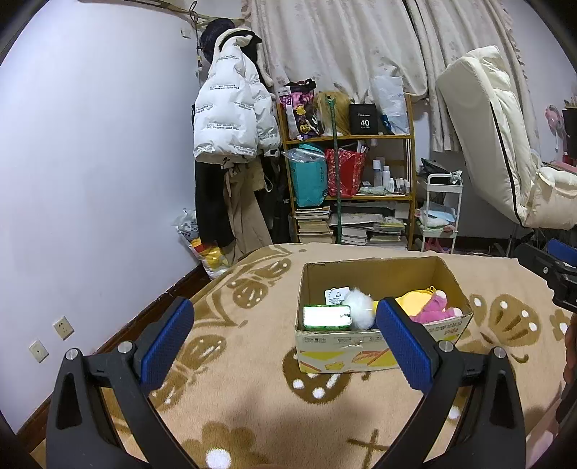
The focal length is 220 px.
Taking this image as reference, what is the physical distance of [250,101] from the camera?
87.8cm

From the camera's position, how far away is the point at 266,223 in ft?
4.184

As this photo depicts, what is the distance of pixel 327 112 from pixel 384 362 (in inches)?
44.37

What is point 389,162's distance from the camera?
1188mm

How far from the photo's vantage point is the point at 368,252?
598 millimetres

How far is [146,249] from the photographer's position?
1.015m

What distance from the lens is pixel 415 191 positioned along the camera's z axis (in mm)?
1037

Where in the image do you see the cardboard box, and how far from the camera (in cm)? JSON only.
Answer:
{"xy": [375, 352], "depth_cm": 24.1}

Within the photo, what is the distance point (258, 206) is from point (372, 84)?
92.9 cm

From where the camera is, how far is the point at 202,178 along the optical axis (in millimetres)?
1065

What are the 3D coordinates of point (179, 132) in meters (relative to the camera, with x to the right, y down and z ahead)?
(-0.634, -0.619, 1.124)

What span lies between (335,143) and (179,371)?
1.078 metres

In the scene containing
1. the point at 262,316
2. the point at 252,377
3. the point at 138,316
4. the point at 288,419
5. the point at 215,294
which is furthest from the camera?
the point at 138,316

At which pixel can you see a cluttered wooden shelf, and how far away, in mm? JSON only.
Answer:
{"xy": [348, 173], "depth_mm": 1082}

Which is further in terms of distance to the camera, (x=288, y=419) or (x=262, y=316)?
(x=262, y=316)

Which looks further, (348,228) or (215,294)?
(348,228)

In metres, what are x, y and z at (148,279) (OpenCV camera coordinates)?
(-0.741, 0.234, 1.023)

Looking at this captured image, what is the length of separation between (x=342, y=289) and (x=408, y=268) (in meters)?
0.127

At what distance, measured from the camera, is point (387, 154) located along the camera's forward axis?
1.205 meters
